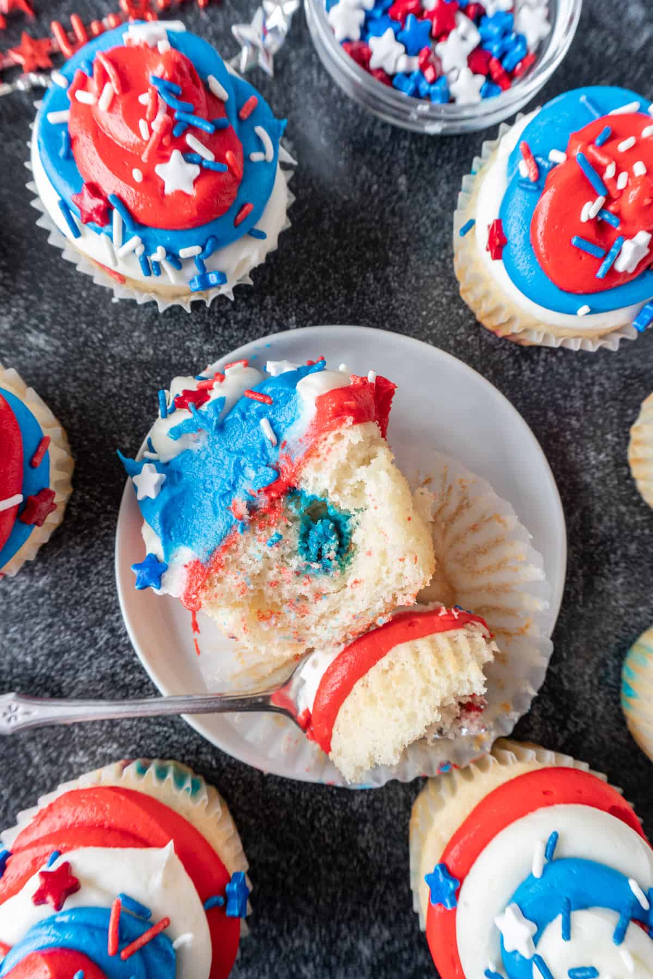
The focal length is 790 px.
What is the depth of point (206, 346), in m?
0.26
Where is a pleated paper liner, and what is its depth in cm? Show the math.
Position in the image: (466, 582)
Edges: (296, 769), (528, 540)
Size in the image = √((528 - 296)² + (769 - 540)²) = 326 px
Physical size ≈ 10.2 cm
Distance from the camera = focal length · physical size / size in the image = 790 · 10.2 / 326 = 24.7 cm
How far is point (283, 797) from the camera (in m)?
0.27
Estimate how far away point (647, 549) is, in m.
0.27
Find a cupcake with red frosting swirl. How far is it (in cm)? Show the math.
Position in the image: (159, 166)
Edges: (98, 38), (221, 293)
Size in the image = √((221 - 98)² + (293 - 38)²) = 283 px
Physical size ≈ 7.5 cm
Distance from the camera = focal length · physical size / size in the image = 790 · 7.5 / 283 = 20.9 cm
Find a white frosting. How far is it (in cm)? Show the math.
Position in the image: (170, 276)
Edges: (51, 220), (270, 251)
Size in the image = √((270 - 51)² + (251 - 220)²) = 221 px
Physical size ≈ 6.2 cm
Distance from the camera = focal length · physical size / size in the image = 790 · 6.2 / 221 = 22.2 cm
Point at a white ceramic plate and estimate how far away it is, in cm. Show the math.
Position in the image: (413, 424)
Edges: (143, 663), (496, 389)
Size in the image = √((496 - 143)² + (663 - 389)²) = 447 px
Physical size ≈ 14.1 cm
Distance from the camera = focal length · physical size / size in the image = 790 · 14.1 / 447 = 24.9 cm
